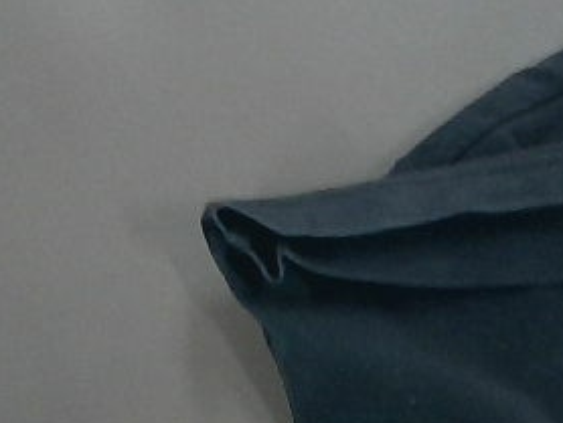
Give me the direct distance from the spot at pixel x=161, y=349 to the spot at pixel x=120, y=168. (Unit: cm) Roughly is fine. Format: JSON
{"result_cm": 6}
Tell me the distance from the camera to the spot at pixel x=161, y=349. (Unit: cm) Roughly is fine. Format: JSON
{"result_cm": 29}
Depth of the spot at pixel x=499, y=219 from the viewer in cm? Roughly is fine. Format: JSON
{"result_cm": 29}
